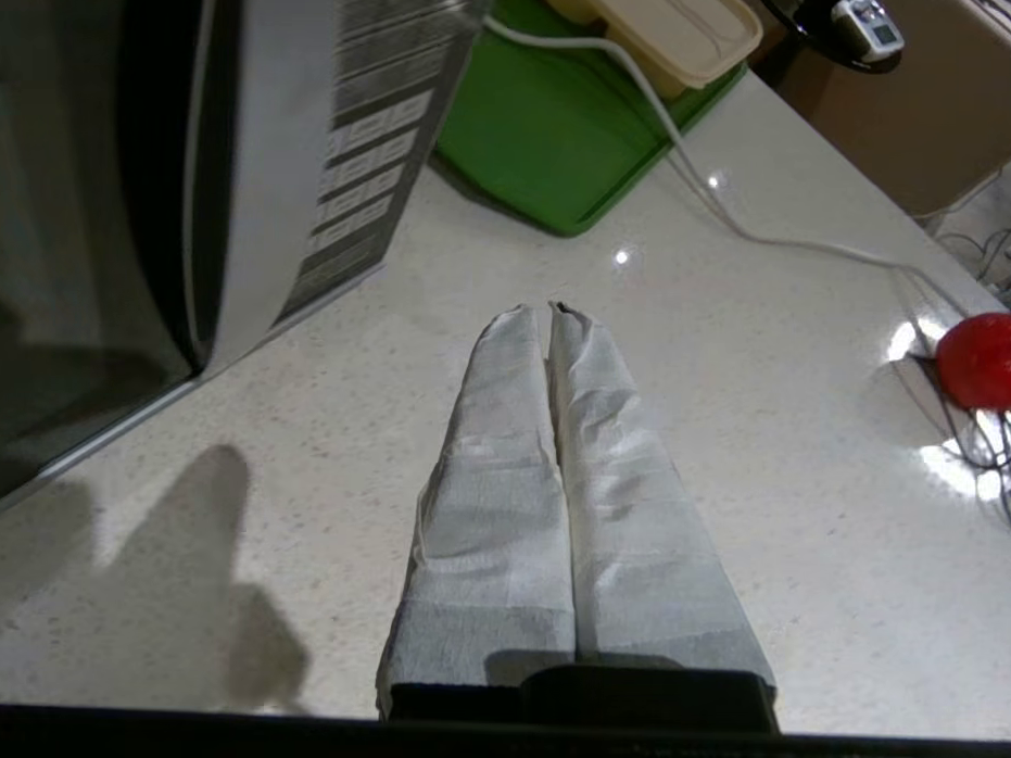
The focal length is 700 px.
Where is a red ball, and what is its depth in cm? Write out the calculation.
Location: (996, 354)
Edge pixels: (996, 313), (996, 409)
Span in pixels = 409 − 313 = 96 px
Real span ≈ 7.5 cm
Distance from the camera = focal length × real span ÷ span in pixels = 700 × 7.5 ÷ 96 = 54.7 cm
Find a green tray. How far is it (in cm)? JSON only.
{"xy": [552, 140], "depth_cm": 50.1}
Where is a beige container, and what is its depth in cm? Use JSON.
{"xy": [686, 28], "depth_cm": 57.4}
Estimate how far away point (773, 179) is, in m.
0.59
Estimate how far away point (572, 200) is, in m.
0.48
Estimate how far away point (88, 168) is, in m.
0.18
